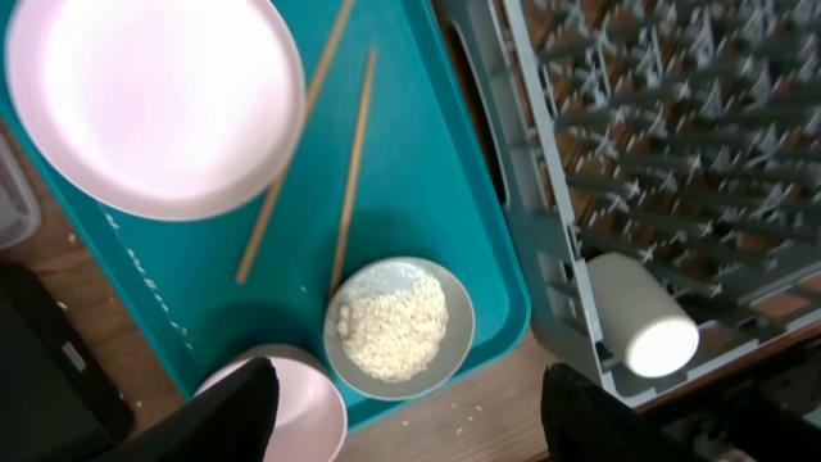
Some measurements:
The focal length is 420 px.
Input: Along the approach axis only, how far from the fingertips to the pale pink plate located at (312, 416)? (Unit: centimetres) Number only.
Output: 18.1
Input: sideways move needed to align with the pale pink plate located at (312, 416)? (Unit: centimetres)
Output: 8.6 to the left
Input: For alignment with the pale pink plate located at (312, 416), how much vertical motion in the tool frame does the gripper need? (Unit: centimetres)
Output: 22.8 down
